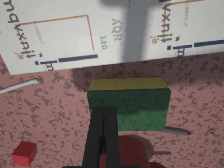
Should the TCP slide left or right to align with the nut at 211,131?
Right
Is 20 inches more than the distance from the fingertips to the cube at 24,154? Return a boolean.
True
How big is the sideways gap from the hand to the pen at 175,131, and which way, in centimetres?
Right 10.9 centimetres
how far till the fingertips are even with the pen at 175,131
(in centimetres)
4.4 centimetres
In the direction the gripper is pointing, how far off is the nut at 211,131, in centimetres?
4.5 centimetres
